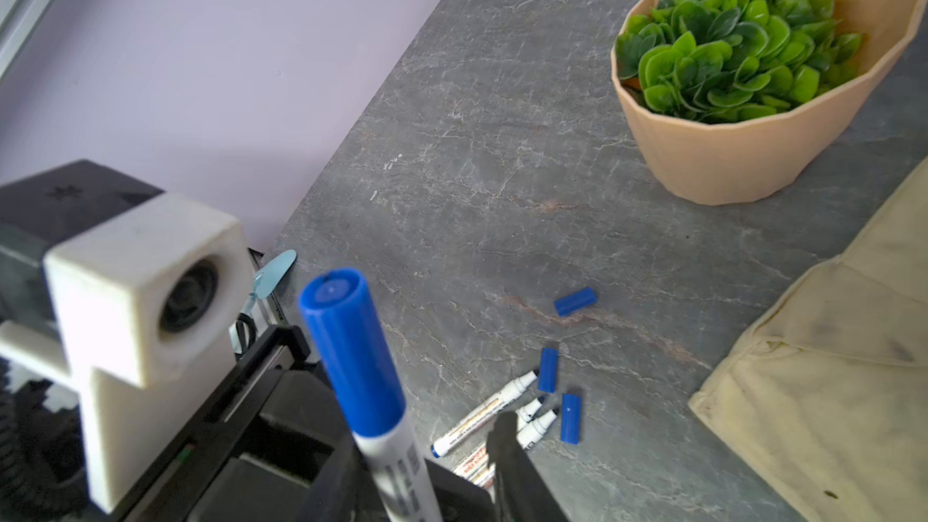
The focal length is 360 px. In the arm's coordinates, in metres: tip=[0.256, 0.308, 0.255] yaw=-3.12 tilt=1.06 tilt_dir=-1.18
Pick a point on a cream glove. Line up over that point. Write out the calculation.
Cream glove: at (836, 382)
Spot straight below the gripper: (423, 450)
Offset right in the image ~ 0.145 m
Offset up in the image ~ 0.031 m
Image right, in the arm's axes = (cos(yaw), sin(yaw)) = (cos(-3.12), sin(-3.12)) = (-1.000, -0.022)
Image up, in the arm's axes = (-sin(yaw), cos(yaw)) = (0.022, -1.000)
Move = offset right * image right + offset up * image up = 0.145 * (-1.000, -0.022) + 0.031 * (0.022, -1.000) = (-0.144, -0.034) m
Goal = tip + move = (0.256, 0.308) + (-0.144, -0.034) = (0.112, 0.274) m
Length of the move = sqrt((-0.144)**2 + (-0.034)**2) = 0.148 m
Lined up before the move (within 0.02 m)? 0.148 >= 0.02, so no
